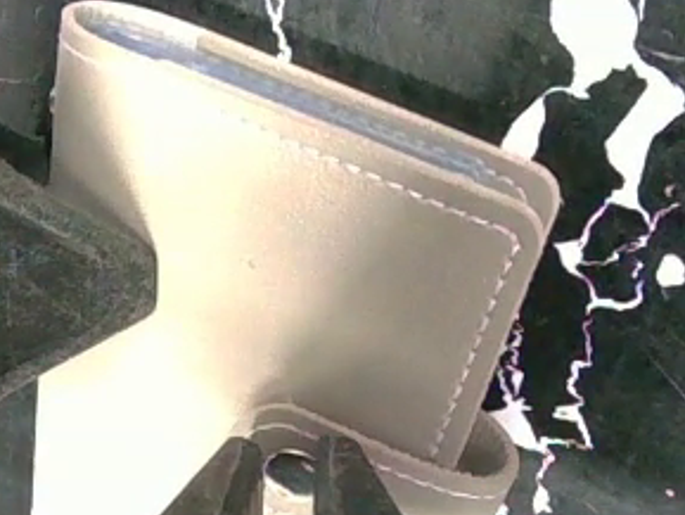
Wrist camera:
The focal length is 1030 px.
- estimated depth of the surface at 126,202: 0.153 metres
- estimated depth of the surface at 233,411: 0.161 metres
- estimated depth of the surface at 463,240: 0.133 metres
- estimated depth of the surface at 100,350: 0.168 metres
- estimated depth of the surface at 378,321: 0.143 metres
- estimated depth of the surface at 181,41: 0.146 metres
